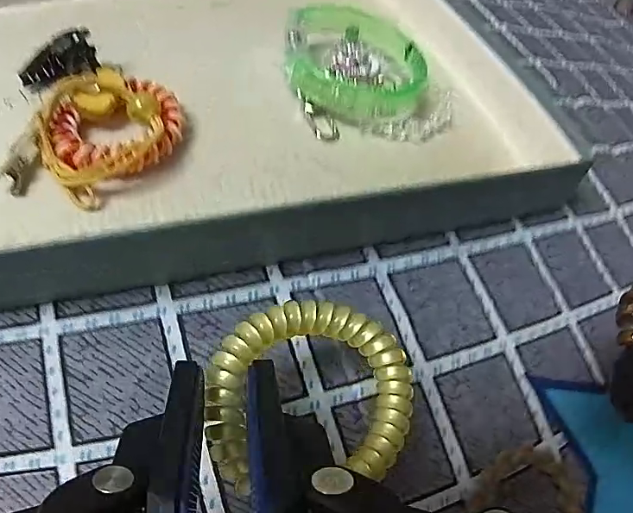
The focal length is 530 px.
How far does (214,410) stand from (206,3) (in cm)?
24.6

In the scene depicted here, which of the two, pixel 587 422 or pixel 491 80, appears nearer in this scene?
pixel 587 422

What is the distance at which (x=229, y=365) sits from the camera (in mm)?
131

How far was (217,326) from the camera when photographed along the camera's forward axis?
17.1cm

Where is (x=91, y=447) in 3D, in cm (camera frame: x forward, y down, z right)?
(13.8, 5.7, -6.4)

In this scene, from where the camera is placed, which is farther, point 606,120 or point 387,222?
point 606,120

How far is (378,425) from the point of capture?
0.434 ft

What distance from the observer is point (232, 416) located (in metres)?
0.125

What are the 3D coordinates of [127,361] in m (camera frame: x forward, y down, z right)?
(0.157, 0.033, -0.058)

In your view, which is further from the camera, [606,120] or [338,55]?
[606,120]

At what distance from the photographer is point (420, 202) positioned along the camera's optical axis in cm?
18.8

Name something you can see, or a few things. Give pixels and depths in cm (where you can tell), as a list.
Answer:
- yellow coil bracelet (366, 343)
- black hair clip (59, 57): 20.7 cm
- braided tan band (532, 479)
- green bangle (351, 65)
- grey-green tray (221, 247): 16.5 cm

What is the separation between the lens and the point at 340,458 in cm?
15.5

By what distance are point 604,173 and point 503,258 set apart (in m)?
0.120

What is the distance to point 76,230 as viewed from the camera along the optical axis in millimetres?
176

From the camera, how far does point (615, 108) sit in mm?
337

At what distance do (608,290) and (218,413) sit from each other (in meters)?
0.194

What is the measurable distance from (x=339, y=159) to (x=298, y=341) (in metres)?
0.088
